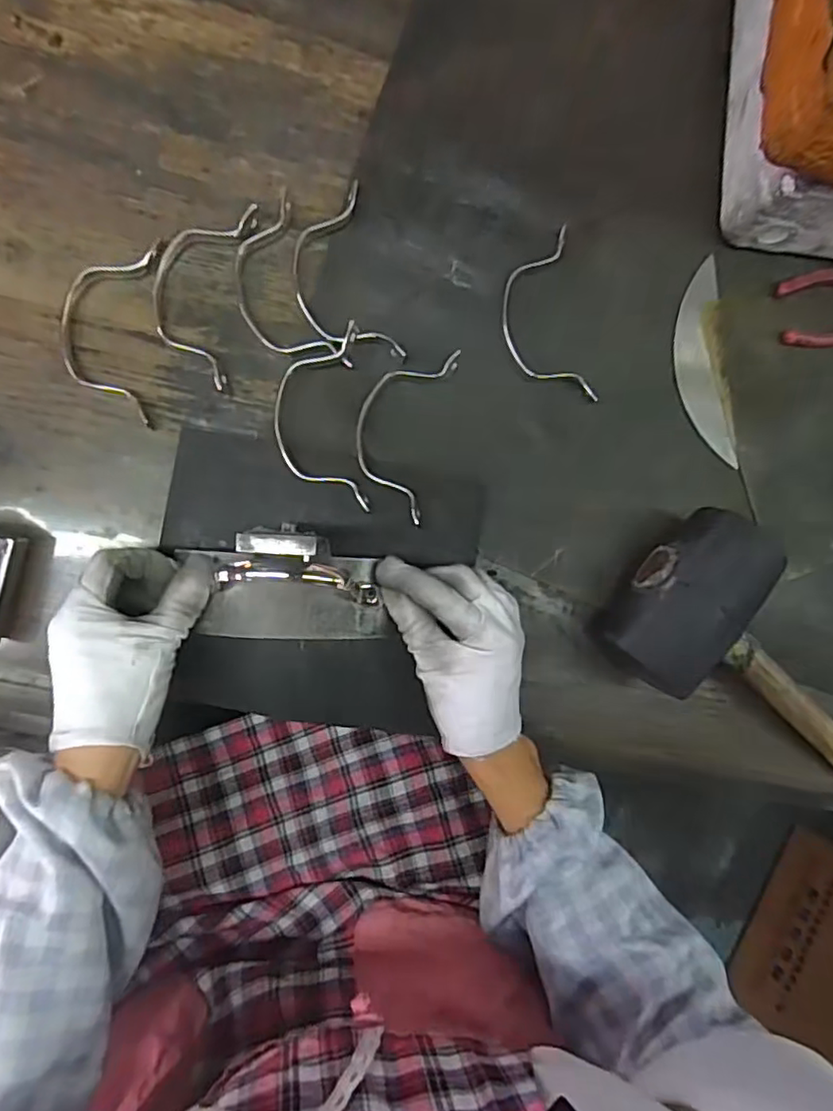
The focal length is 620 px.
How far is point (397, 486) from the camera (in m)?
0.413
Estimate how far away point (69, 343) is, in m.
0.403
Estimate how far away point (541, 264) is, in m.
0.432
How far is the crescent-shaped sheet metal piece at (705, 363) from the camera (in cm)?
45.6
